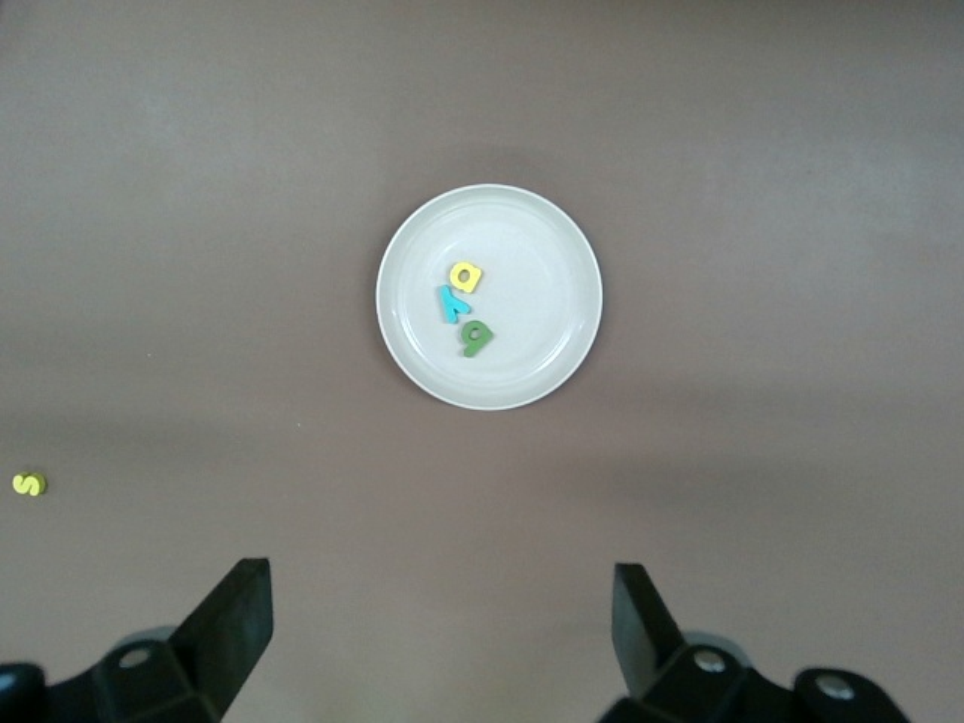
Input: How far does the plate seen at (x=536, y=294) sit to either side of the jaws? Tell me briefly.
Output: About 6.1 centimeters right.
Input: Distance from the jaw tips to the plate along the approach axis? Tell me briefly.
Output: About 37.7 centimeters, forward only.
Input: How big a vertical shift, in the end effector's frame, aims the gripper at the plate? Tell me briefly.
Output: Jog 8.0 centimeters up.
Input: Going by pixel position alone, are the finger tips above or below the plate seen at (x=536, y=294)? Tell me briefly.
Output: In the frame, the finger tips are below the plate seen at (x=536, y=294).
